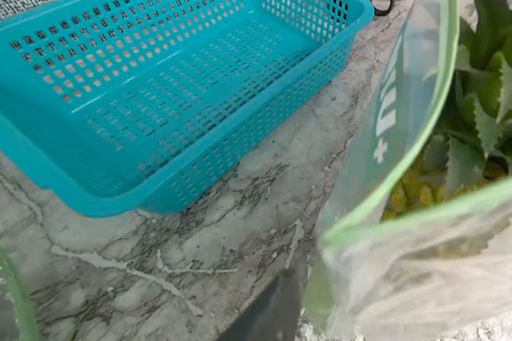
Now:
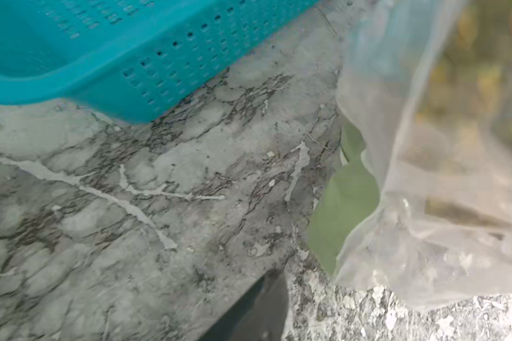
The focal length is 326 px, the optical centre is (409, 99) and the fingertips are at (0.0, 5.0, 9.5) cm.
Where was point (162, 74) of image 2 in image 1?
[193, 177]
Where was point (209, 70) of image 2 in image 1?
[224, 167]
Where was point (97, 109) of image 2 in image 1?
[142, 208]
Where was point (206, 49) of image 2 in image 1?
[224, 153]
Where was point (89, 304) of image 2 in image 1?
out of view
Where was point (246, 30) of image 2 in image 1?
[254, 133]
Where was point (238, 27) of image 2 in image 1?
[249, 132]
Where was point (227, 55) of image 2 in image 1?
[238, 153]
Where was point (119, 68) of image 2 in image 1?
[167, 181]
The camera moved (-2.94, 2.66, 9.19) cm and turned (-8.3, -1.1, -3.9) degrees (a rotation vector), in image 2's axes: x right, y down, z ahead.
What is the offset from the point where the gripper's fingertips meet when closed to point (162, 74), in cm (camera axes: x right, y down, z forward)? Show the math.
Match in image 1: (193, 177)
Lens distortion: small
With the camera's turn undone = (193, 177) rotated by (8.3, 1.1, 3.9) degrees = (203, 114)
Disparity in x = 203 - 162 = 41 px
Pixels from centre = 203 - 409 = -206 px
Depth = (focal length · move right - pixels from centre · move ahead) / disparity = (326 · (-2.94) - (-206) · 9.19) / 41 = (-958.44 - (-1893.14)) / 41 = 934.7 / 41 = 22.8 cm
Right of the camera ≈ -17.4 cm
Down from the camera ≈ -1.6 cm
Offset = (right, down, depth) - fingertips = (-17.4, -1.6, 22.8) - (0.0, 5.0, 9.5) = (-17.4, -6.6, 13.3) cm
Between the fingers? no
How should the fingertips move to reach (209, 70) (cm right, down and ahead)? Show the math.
Match in image 1: (224, 167)
Lens distortion: small, but non-square pixels can throw off triangulation
Depth by eye ≈ 27.2 cm
Right of the camera ≈ -16.8 cm
Down from the camera ≈ -2.3 cm
Offset = (right, down, depth) - fingertips = (-16.8, -2.3, 27.2) - (0.0, 5.0, 9.5) = (-16.8, -7.3, 17.7) cm
Between the fingers? no
